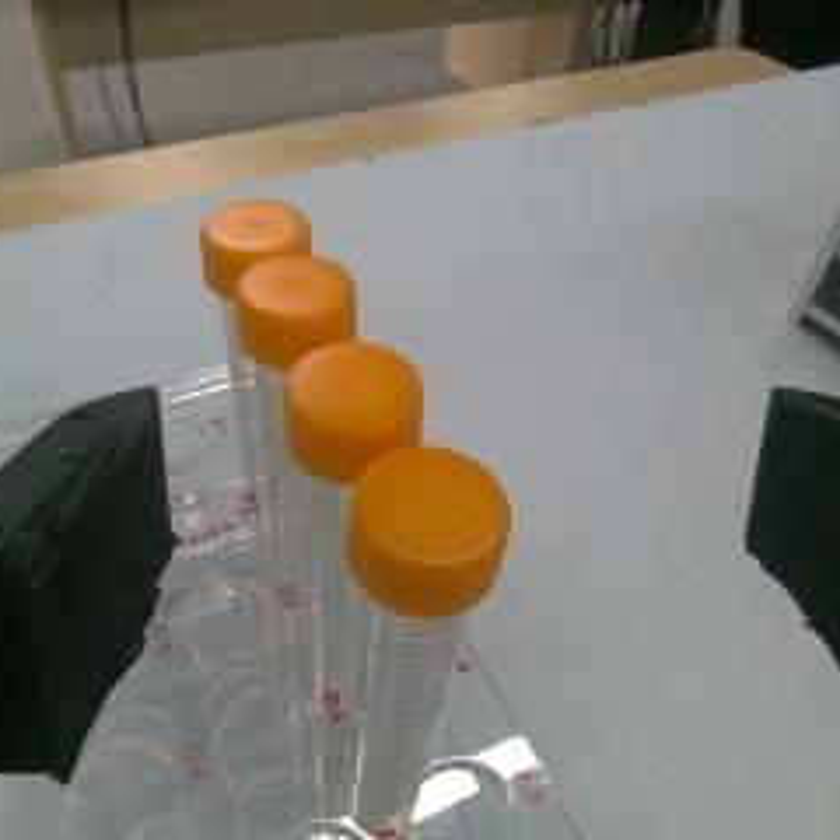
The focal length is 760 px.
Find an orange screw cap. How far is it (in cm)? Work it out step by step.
Position in the image: (253, 229)
Opposite edges: (204, 265), (297, 210)
Span in the image = sqrt((297 - 204)**2 + (265 - 210)**2) = 108 px
Physical span ~ 2.1 cm
Depth = focal length * physical span / span in the image = 760 * 2.1 / 108 = 14.8 cm
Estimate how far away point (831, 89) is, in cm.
51.8
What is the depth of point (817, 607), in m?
0.090
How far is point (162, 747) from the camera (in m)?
0.190
